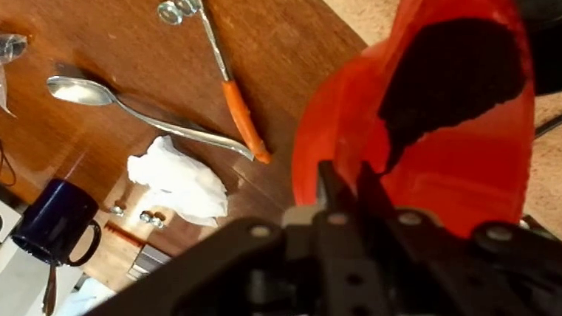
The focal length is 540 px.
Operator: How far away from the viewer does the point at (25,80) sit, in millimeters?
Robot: It's roughly 568 mm from the lens.
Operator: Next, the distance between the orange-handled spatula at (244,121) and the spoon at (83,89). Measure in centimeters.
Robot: They're about 17.3 cm apart.
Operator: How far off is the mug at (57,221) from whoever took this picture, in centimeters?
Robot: 73.7 cm or so.
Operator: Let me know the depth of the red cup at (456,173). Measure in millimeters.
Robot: 220 mm.
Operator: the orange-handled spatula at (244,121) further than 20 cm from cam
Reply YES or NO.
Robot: YES
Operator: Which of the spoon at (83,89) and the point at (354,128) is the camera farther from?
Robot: I'd go with the spoon at (83,89).
